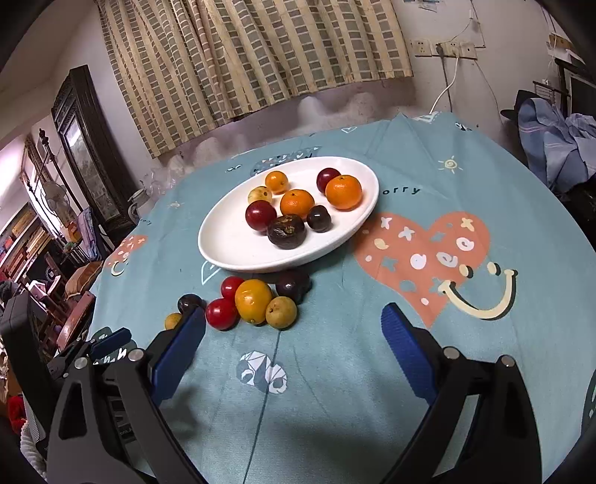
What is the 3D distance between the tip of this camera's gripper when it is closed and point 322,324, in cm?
6.6

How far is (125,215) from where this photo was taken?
129.2 cm

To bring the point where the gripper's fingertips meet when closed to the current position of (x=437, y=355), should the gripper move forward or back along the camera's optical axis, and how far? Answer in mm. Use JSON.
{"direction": "back", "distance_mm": 65}

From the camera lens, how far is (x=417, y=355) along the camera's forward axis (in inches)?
2.75

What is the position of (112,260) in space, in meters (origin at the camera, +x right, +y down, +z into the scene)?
(-0.439, 0.040, 0.420)

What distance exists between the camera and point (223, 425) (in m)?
0.134

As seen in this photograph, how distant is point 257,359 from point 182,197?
1.710 feet

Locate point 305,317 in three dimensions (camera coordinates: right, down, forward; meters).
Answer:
(0.009, 0.065, 0.194)

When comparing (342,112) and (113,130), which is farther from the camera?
(113,130)

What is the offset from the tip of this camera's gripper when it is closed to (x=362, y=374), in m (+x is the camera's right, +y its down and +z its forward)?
(0.047, 0.057, 0.010)

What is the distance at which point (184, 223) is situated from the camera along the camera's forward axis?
429 mm

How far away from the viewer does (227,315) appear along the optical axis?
203mm

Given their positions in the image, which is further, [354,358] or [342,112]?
[342,112]

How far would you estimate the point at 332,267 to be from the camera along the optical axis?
22.8 centimetres

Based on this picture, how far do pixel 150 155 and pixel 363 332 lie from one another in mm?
1610

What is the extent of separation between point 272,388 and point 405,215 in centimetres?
22.2

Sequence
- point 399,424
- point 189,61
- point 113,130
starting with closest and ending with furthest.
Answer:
point 399,424 < point 189,61 < point 113,130

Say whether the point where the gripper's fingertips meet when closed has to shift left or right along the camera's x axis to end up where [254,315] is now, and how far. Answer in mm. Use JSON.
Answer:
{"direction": "left", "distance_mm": 37}

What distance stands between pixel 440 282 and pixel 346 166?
0.752 feet

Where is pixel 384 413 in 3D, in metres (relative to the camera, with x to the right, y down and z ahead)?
(0.059, 0.112, 0.111)

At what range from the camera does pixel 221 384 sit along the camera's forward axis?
163 mm

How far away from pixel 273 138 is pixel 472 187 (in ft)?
3.313

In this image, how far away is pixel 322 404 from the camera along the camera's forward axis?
0.131 meters

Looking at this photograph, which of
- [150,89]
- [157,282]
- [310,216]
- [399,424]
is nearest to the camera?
[399,424]

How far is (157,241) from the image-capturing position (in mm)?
414

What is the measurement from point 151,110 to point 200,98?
344 mm
